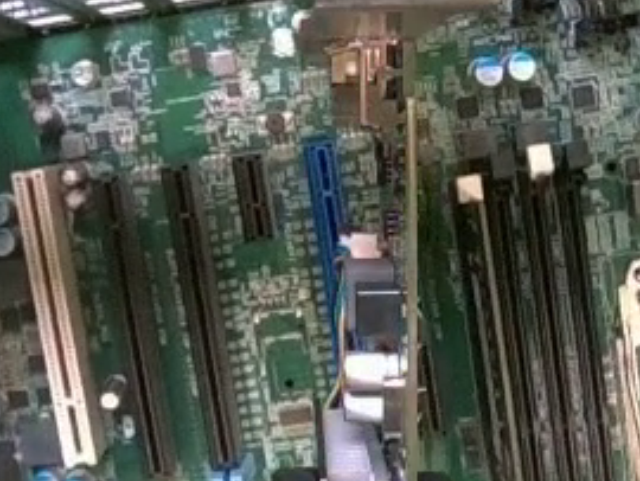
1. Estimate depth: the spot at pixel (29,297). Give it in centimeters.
27.0 centimeters
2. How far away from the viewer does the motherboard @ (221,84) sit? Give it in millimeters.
268 millimeters
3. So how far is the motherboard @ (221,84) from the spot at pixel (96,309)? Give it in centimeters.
7.6 centimeters
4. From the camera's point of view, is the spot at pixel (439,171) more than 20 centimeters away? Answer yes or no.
yes
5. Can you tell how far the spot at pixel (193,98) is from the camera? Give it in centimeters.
26.8 centimeters
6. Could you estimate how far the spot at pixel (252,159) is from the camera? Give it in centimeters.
26.2 centimeters
